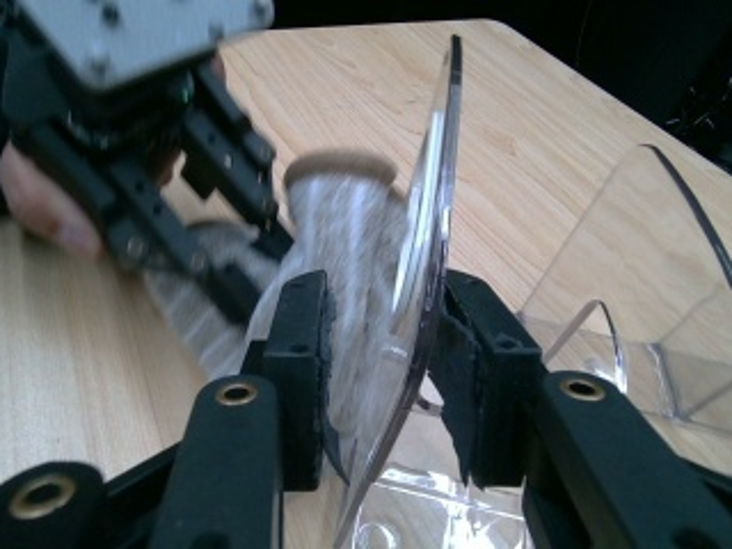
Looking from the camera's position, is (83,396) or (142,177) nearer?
(142,177)

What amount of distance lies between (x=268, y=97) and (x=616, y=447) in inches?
15.68

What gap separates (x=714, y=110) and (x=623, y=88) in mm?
479

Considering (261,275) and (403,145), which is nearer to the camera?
(261,275)

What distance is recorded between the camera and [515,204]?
0.361 meters

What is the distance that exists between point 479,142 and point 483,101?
0.074m

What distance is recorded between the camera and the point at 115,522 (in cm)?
5.9

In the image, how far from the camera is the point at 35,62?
0.152 metres

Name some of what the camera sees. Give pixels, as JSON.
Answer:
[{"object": "towel", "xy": [341, 216]}]

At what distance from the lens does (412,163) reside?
0.374 metres

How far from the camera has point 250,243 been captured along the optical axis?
0.656 feet

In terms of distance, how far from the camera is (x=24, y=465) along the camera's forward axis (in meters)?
0.188

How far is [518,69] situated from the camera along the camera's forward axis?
52.3 centimetres

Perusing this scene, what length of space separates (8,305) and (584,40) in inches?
60.26

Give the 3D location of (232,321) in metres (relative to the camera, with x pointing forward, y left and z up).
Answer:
(0.189, 0.052, -0.018)

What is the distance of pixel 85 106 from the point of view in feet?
0.499

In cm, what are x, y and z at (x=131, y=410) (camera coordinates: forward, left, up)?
(21.1, 10.2, -5.9)

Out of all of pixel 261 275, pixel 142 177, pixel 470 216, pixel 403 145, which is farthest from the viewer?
pixel 403 145
